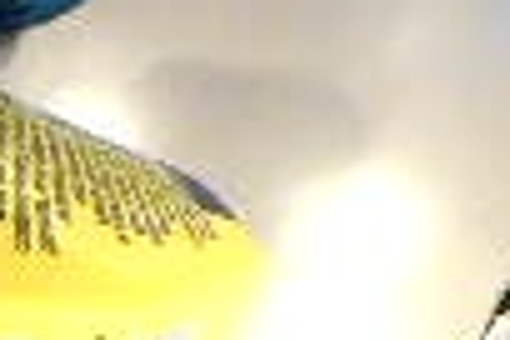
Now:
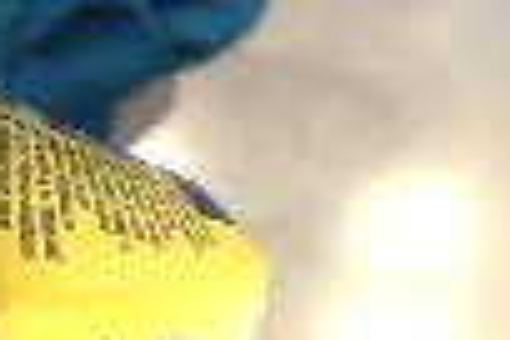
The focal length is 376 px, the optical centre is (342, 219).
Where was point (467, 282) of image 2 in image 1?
[276, 255]
